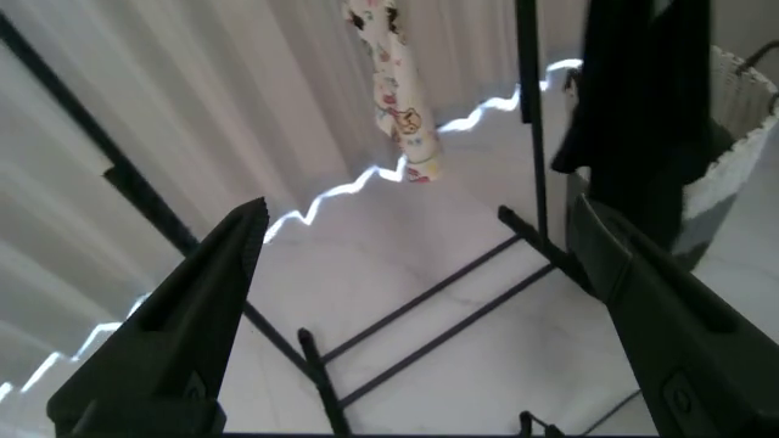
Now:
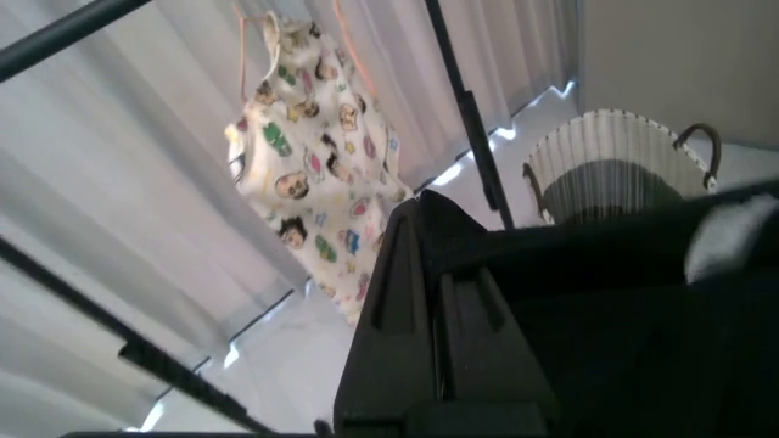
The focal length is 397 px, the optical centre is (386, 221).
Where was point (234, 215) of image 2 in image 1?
[242, 108]
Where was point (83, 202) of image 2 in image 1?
[82, 55]
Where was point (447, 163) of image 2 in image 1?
[472, 106]
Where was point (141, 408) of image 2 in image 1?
[122, 299]
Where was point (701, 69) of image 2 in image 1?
[765, 24]
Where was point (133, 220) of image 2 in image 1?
[135, 90]
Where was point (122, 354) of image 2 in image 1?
[106, 175]
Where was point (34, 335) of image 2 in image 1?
[17, 196]
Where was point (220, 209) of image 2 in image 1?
[229, 98]
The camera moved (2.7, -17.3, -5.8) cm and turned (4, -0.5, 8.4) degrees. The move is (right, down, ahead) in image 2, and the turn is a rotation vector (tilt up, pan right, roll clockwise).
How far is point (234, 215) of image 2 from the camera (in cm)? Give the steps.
Same point in image 1: (242, 108)
Lens distortion: small
With the camera's turn undone = (242, 108) rotated by (-4, 0.5, -8.4) degrees = (235, 159)
Shift in y = 159 - 215 = -56 px
Pixels from centre = 159 - 221 = -62 px
Depth = (focal length * move down - pixels from centre * move ahead) / shift = (397 * (-17.3) - (-62) * (-5.8)) / (-56) = (-6868.1 - 359.6) / (-56) = -7227.7 / (-56) = 129.1 cm
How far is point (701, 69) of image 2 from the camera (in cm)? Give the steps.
Same point in image 1: (765, 24)
Lens distortion: small
With the camera's turn undone = (765, 24) rotated by (-4, 0.5, -8.4) degrees = (728, 5)
Shift in y = 5 - 69 = -64 px
Pixels from centre = 5 - 221 = -216 px
Depth = (focal length * move down - pixels from centre * move ahead) / shift = (397 * (-17.3) - (-216) * (-5.8)) / (-64) = (-6868.1 - 1252.8) / (-64) = -8120.9 / (-64) = 126.9 cm
